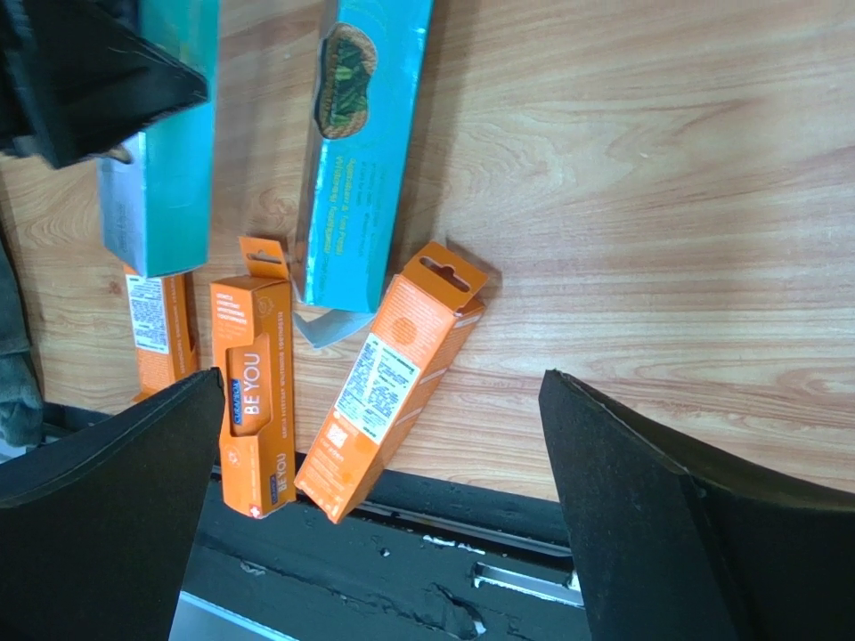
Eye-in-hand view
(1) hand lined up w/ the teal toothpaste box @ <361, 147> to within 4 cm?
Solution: Yes
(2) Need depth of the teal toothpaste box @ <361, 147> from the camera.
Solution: 26.4 cm
